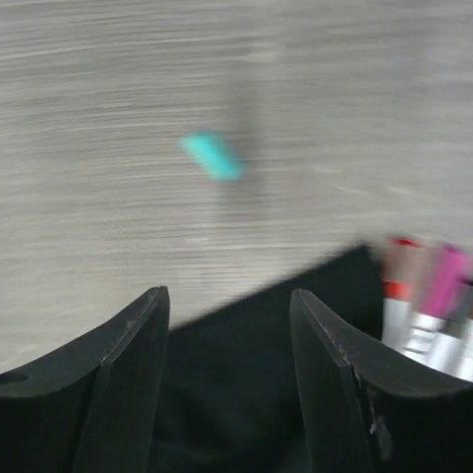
Operator: To grab the small teal pen cap at [204, 144], do I steer left or right?
Robot: Left.
Operator: How far does the TCP still need to travel forward to reach the level of the small teal pen cap at [204, 144], in cm?
Robot: Approximately 12.2 cm.
